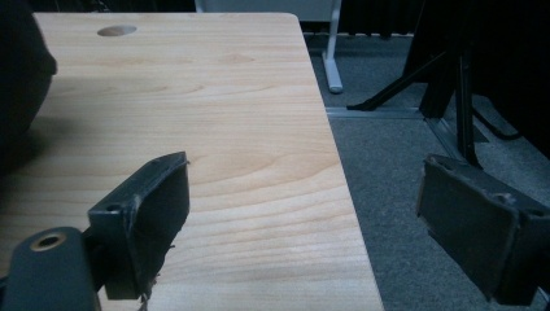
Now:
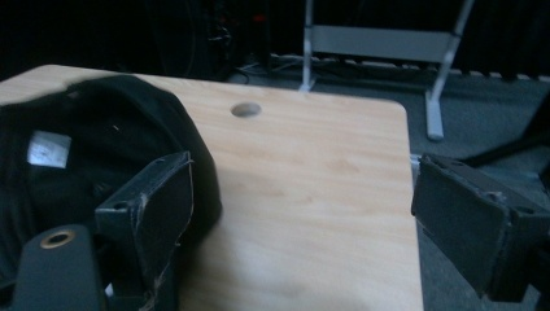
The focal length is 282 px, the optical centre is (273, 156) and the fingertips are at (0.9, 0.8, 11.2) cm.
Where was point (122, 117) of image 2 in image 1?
out of view
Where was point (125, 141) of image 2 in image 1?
out of view
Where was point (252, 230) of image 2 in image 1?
[127, 122]
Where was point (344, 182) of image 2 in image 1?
[239, 69]
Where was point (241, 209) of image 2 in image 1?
[112, 107]
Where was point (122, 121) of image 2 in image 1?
out of view
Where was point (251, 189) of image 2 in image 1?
[124, 90]
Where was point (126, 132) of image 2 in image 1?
out of view
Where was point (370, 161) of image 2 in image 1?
[266, 52]
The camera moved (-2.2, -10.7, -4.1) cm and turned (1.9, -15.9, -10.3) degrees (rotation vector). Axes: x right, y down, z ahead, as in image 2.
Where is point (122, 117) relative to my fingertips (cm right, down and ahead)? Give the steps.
In image 1: out of view, so can't triangulate
Depth ~ 25.9 cm
Right of the camera = (x - centre x) * depth / focal length = (122 - 273) * 25.9 / 282 = -13.9 cm
Down from the camera = (y - centre y) * depth / focal length = (117 - 156) * 25.9 / 282 = -3.6 cm
Offset = (right, down, depth) - fingertips = (-13.9, -3.6, 25.9) - (0.9, 0.8, 11.2) = (-14.8, -4.4, 14.7) cm
Would closing now pinch that exact spot? no
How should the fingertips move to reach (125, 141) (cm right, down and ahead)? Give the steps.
In image 1: out of view, so can't triangulate
Depth ~ 27.1 cm
Right of the camera ~ -14.4 cm
Down from the camera ~ -1.4 cm
Offset = (right, down, depth) - fingertips = (-14.4, -1.4, 27.1) - (0.9, 0.8, 11.2) = (-15.3, -2.2, 15.9) cm
Would closing now pinch that exact spot? no
